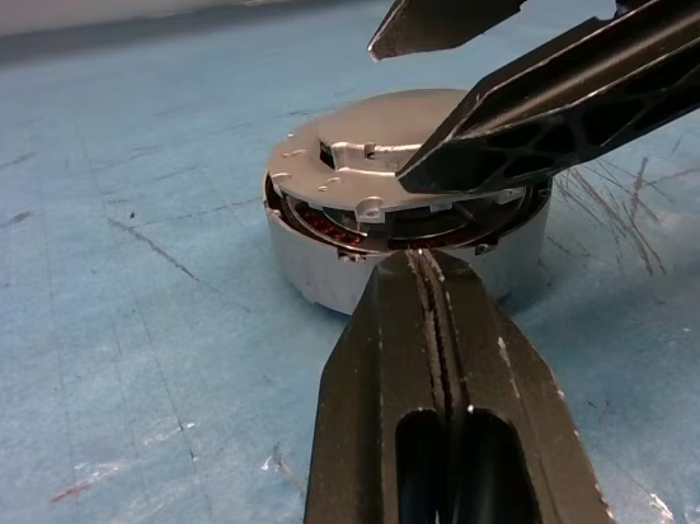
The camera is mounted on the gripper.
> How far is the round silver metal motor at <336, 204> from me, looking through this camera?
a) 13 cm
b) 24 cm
a
